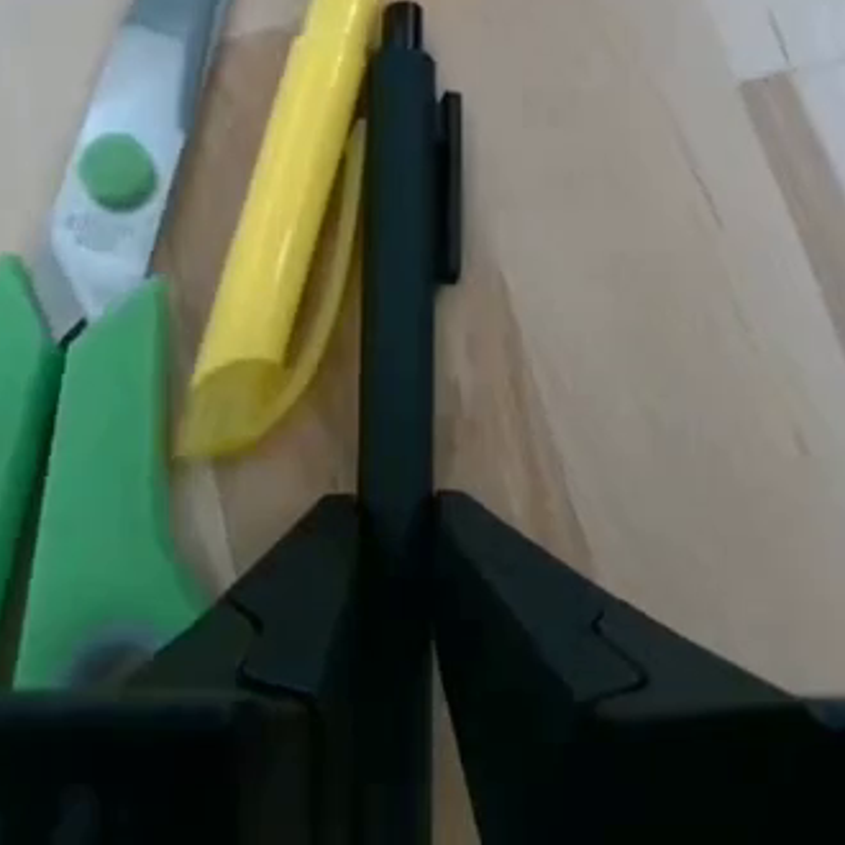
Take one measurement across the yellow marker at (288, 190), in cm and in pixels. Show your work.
Actual span ~ 1.5 cm
Edges: (251, 179), (358, 212)
Span in the image = sqrt((358 - 251)**2 + (212 - 179)**2) = 112 px
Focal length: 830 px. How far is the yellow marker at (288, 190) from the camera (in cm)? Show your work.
Depth = focal length * actual span / span in the image = 830 * 1.5 / 112 = 11.1 cm
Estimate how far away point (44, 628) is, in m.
0.093
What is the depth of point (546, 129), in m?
0.107
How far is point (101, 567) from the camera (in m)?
0.095
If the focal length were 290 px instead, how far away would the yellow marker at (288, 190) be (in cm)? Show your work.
Depth = focal length * actual span / span in the image = 290 * 1.5 / 112 = 3.9 cm
